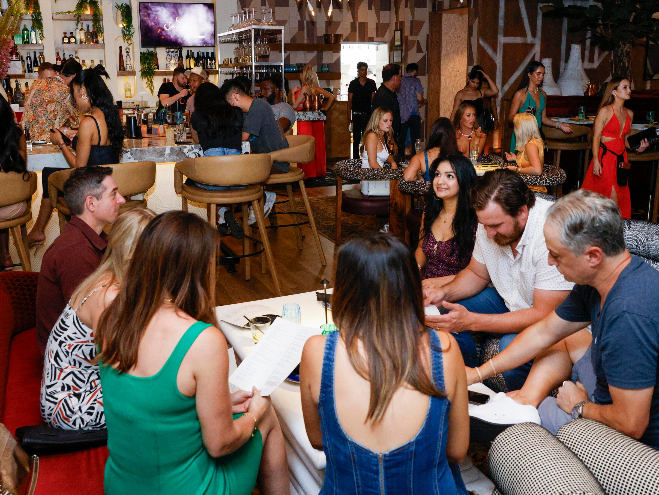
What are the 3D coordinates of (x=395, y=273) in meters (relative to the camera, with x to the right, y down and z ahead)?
(0.15, 0.06, 1.35)

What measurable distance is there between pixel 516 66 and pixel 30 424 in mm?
9347

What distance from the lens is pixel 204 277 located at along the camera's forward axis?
1.71 meters

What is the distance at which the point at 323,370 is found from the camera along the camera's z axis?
4.53ft

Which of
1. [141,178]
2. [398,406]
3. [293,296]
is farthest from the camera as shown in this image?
[141,178]

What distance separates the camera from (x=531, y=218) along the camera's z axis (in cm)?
247

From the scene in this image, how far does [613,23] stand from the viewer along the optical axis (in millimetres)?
8143

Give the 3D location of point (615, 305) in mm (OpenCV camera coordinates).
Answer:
(756, 153, 1590)

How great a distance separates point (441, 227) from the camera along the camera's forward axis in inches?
124

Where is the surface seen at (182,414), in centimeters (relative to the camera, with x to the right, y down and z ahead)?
(-38, 43, 158)

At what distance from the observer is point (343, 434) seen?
1359mm

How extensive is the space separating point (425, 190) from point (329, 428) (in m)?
2.90

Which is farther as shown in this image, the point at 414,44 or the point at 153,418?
the point at 414,44

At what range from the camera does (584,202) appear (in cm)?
165

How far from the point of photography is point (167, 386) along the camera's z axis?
153cm

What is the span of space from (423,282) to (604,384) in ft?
4.39

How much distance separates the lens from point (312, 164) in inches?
349

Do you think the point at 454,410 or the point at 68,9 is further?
the point at 68,9

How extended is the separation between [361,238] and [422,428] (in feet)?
1.46

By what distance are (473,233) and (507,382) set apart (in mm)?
877

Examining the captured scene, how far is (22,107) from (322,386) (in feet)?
23.6

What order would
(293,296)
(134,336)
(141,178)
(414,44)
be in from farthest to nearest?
1. (414,44)
2. (141,178)
3. (293,296)
4. (134,336)

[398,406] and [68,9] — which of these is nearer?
[398,406]
